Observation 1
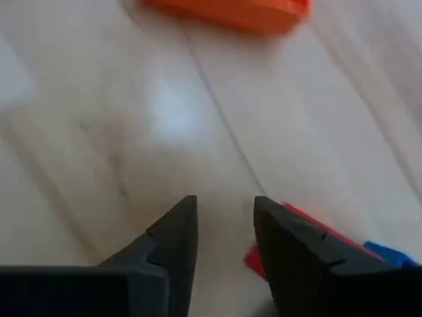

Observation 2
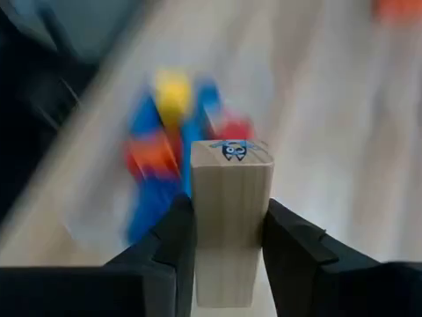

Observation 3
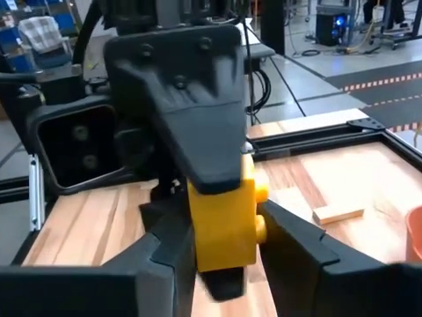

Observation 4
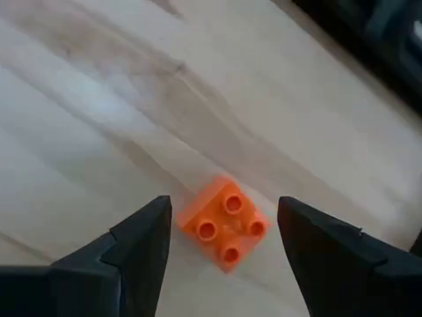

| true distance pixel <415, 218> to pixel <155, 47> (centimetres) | 18.1 |
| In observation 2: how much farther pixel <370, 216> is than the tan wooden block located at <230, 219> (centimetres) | 18.4 |
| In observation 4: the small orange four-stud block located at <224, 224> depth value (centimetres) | 12.9 |
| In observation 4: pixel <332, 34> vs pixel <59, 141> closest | pixel <59, 141> |
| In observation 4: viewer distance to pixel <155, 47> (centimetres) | 13.6 |
